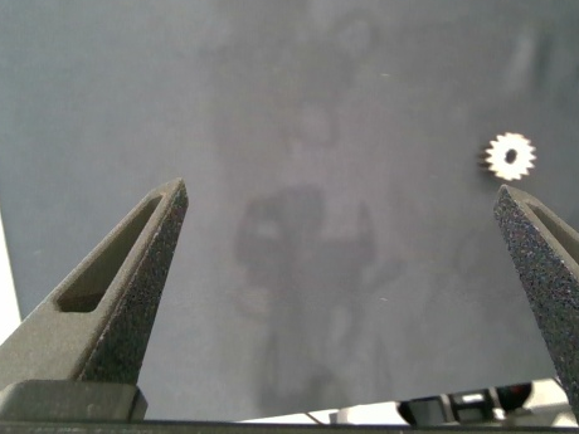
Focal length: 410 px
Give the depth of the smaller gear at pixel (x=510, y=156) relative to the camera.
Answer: 37.8 cm
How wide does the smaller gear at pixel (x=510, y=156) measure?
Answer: 4.3 cm
